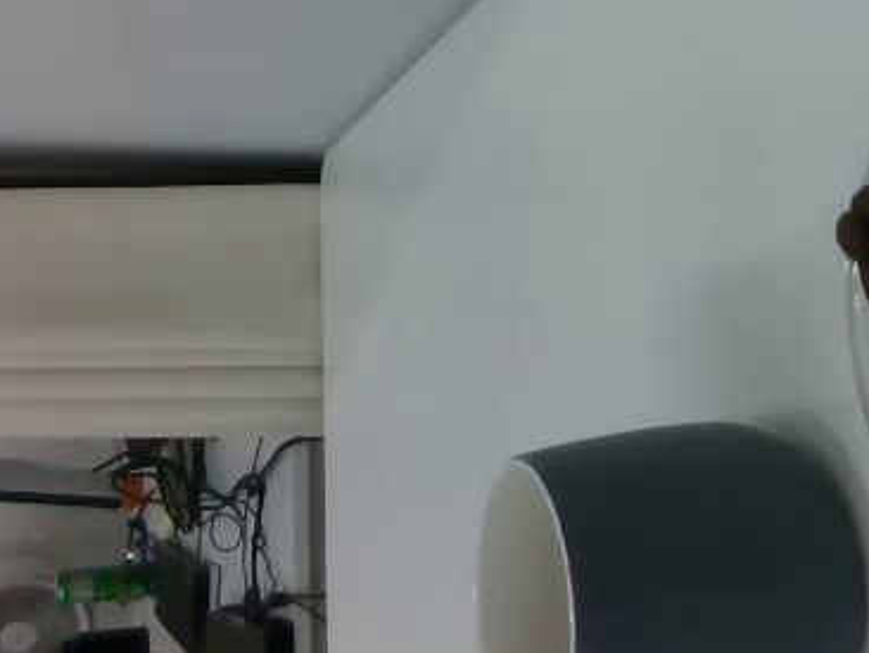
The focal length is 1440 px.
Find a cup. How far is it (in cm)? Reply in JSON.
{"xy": [673, 573], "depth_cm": 36.5}
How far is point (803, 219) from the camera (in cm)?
42.5
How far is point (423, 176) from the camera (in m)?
0.774
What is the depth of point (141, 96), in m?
0.855
